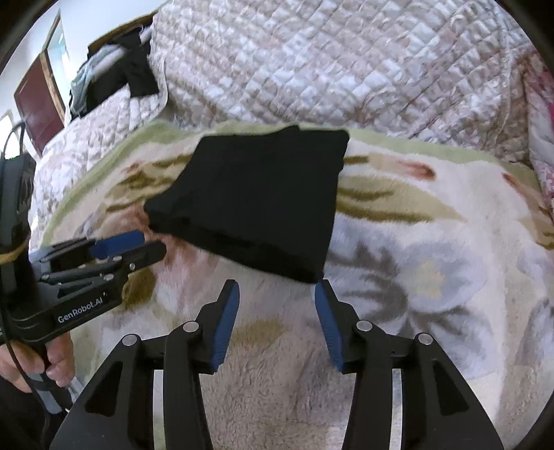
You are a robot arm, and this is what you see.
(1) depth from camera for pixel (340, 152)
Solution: 21.6 cm.
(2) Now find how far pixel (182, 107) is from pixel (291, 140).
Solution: Around 37.8 cm.
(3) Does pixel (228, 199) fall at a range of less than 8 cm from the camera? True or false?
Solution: False
